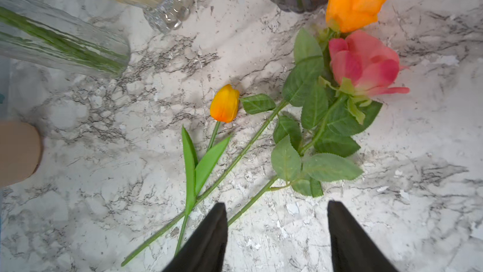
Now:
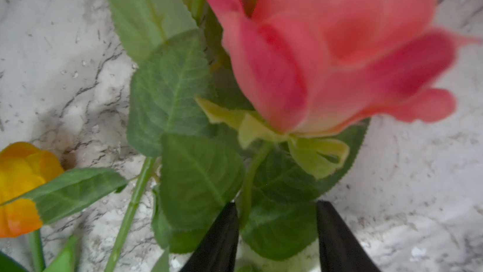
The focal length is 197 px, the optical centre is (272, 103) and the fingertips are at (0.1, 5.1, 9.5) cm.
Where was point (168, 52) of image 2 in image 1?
[310, 60]
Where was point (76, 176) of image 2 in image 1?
[259, 97]
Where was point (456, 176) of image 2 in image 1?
[418, 137]
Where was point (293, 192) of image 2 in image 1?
[343, 129]
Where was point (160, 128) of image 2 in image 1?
[297, 86]
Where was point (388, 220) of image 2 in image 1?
[385, 153]
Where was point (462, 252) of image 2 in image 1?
[419, 176]
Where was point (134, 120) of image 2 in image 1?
[288, 81]
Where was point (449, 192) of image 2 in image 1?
[415, 144]
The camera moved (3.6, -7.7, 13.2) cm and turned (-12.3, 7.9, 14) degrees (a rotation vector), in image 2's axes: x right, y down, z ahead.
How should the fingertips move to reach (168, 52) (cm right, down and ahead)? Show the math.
Match in image 1: (310, 60)
Lens distortion: small
Without the rotation = (310, 60) rotated by (12.3, -7.9, -14) degrees = (267, 9)
Shift in x = 267 - 168 = 99 px
Pixels from centre = 267 - 272 = -5 px
Depth = (focal length * move right - pixels from centre * move ahead) / shift = (197 * 3.6 - (-5) * 13.2) / 99 = (709.2 - (-66)) / 99 = 775.2 / 99 = 7.8 cm
Right of the camera = (x - centre x) * depth / focal length = (168 - 272) * 7.8 / 197 = -4.1 cm
Down from the camera = (y - centre y) * depth / focal length = (52 - 103) * 7.8 / 197 = -2.0 cm
From the fingertips = (right, down, depth) - fingertips = (-4.1, -2.0, 7.8) - (0.1, 5.1, 9.5) = (-4.2, -7.1, -1.7) cm
Would the fingertips close on that exact spot? no
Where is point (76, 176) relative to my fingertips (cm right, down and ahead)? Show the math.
Match in image 1: (259, 97)
Lens distortion: small
Without the rotation = (259, 97) rotated by (12.3, -7.9, -14) degrees = (224, 61)
Shift in x = 224 - 76 = 148 px
Pixels from centre = 224 - 272 = -48 px
Depth = (focal length * move right - pixels from centre * move ahead) / shift = (197 * 3.6 - (-48) * 13.2) / 148 = (709.2 - (-633.6)) / 148 = 1342.8 / 148 = 9.1 cm
Right of the camera ~ -9.0 cm
Down from the camera ~ 3.1 cm
From the fingertips = (right, down, depth) - fingertips = (-9.0, 3.1, 9.1) - (0.1, 5.1, 9.5) = (-9.1, -2.0, -0.4) cm
Would the fingertips close on that exact spot? no
